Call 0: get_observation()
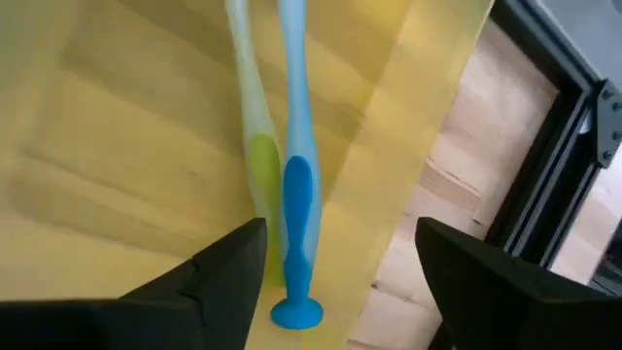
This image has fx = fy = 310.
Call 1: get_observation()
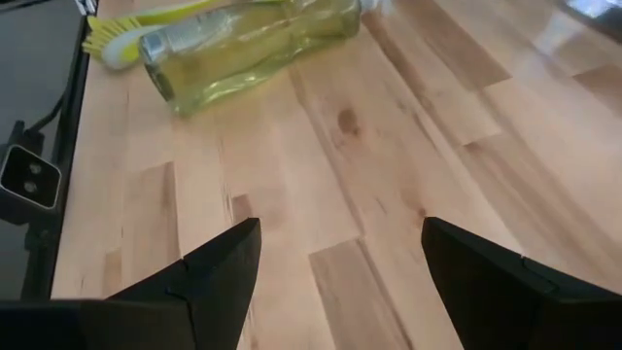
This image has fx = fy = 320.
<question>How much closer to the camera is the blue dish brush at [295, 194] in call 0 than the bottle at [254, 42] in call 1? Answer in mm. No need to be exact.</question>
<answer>121 mm</answer>
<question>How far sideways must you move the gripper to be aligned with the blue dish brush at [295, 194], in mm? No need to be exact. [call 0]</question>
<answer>22 mm to the left</answer>
